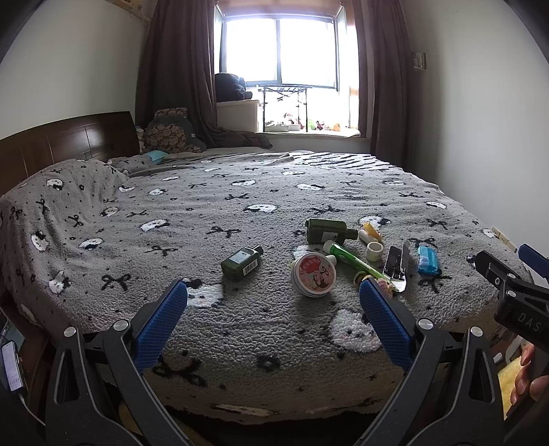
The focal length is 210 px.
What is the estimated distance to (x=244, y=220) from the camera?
53.9 centimetres

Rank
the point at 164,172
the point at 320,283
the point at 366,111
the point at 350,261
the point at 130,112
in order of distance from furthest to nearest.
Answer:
1. the point at 366,111
2. the point at 130,112
3. the point at 164,172
4. the point at 350,261
5. the point at 320,283

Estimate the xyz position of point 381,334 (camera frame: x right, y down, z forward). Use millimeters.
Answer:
(52, 56, 83)

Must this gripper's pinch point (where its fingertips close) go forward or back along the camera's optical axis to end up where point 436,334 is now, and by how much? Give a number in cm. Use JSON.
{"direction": "back", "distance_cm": 7.6}

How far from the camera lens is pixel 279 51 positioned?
192.4 cm

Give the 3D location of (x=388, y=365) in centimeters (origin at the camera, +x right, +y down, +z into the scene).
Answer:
(15.5, 19.7, 20.7)

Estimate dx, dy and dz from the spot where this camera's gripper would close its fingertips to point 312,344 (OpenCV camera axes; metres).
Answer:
(0.048, 0.123, 0.101)

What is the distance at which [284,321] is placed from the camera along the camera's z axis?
0.264 meters

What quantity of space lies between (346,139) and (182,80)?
61.53 inches

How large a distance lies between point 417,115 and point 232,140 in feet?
5.756

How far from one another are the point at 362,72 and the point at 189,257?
2.058 metres

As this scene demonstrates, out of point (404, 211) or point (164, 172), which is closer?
point (404, 211)

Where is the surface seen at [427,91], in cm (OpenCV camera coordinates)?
(138.5, -117.3, 127.0)

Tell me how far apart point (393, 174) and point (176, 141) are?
1.598 meters

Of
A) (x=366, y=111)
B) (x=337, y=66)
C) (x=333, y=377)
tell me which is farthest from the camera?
(x=337, y=66)

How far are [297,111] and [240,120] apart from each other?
0.819 meters

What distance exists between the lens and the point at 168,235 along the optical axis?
0.476 meters

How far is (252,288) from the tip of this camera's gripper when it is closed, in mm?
209

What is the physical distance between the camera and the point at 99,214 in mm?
605

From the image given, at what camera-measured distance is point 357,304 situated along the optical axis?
277 mm

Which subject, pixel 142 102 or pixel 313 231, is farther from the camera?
pixel 142 102

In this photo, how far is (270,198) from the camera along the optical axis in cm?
66.7

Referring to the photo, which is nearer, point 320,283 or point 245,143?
point 320,283

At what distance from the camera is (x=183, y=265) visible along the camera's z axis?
0.372 metres

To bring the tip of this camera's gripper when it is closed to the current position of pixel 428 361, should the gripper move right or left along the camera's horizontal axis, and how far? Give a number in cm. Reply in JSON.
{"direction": "right", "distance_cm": 5.1}

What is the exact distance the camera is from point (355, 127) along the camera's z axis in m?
1.802

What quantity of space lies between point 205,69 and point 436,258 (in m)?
1.898
